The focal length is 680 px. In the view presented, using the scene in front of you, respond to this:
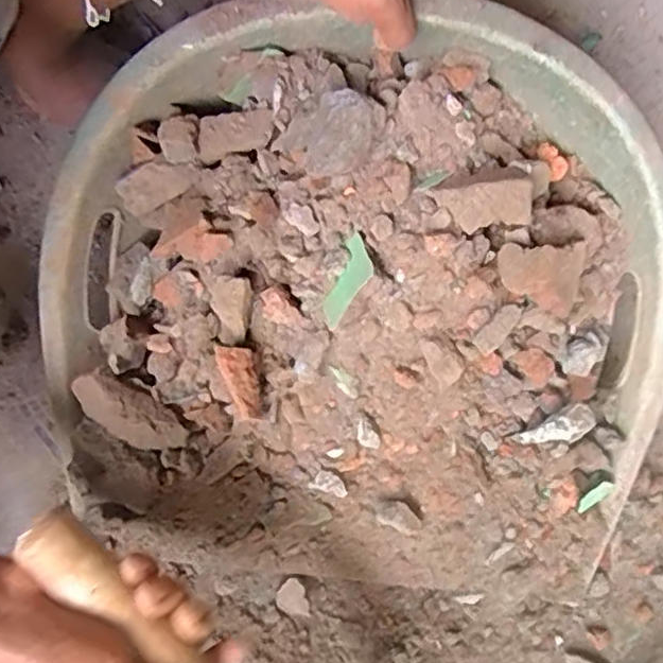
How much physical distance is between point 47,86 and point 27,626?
38.6cm

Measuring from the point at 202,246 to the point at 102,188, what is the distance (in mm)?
85

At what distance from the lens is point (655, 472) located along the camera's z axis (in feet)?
1.71

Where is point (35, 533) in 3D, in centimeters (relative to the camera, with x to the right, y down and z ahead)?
(-14.4, 9.8, 33.4)

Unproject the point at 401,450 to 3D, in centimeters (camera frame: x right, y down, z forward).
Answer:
(4.9, 8.3, 47.5)

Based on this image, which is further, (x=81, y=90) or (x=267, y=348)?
(x=81, y=90)

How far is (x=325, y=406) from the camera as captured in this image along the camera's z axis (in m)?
0.46

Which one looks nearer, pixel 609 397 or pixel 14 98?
pixel 609 397

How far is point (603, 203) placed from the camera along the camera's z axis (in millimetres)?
476

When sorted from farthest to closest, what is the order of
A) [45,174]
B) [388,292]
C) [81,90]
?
[45,174] > [81,90] > [388,292]

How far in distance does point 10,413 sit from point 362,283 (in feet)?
0.98

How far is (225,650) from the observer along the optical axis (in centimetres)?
37.2

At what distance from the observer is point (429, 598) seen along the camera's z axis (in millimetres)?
492

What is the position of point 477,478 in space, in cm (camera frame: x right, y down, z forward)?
(10.1, 10.2, 47.0)

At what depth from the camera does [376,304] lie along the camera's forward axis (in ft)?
1.48

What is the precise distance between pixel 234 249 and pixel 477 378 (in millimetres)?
189

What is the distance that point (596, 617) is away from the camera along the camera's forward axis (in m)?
0.49

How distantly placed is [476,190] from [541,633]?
0.31 metres

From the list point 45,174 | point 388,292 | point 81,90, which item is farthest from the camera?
point 45,174

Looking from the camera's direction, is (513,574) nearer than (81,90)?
Yes

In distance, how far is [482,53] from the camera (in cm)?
44.6

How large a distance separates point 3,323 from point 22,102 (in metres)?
0.20

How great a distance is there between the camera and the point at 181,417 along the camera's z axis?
0.45 m
